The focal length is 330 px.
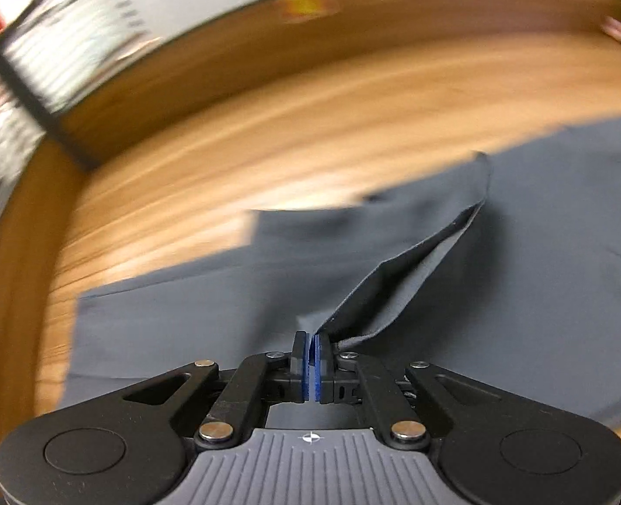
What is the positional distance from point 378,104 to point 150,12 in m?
0.405

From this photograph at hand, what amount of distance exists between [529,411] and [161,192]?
1.405ft

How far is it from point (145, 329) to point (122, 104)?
401mm

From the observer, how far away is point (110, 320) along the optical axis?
0.290 metres

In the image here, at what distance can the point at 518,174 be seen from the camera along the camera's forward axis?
0.247 metres

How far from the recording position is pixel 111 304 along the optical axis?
30.1cm

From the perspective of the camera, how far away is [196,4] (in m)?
0.385

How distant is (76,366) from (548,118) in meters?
0.607

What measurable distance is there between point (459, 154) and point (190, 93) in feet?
1.347

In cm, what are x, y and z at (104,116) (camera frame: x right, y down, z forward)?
(-35.8, -23.9, 45.0)

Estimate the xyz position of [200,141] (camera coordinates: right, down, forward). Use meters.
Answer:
(-0.154, -0.157, 0.424)

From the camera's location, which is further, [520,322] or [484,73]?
[484,73]

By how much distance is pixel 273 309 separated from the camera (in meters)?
0.246

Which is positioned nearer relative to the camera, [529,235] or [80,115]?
[529,235]

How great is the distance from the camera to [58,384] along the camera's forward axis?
279 millimetres

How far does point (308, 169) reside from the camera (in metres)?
0.340

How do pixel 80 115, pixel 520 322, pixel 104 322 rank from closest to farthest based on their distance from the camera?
1. pixel 520 322
2. pixel 104 322
3. pixel 80 115

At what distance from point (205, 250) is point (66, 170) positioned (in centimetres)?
38.1

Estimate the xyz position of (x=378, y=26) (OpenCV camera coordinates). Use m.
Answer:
(0.103, -0.347, 0.407)

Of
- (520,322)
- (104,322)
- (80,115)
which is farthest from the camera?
(80,115)

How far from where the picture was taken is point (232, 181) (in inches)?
14.27

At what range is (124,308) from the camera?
29.2 centimetres

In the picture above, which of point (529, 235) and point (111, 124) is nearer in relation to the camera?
point (529, 235)
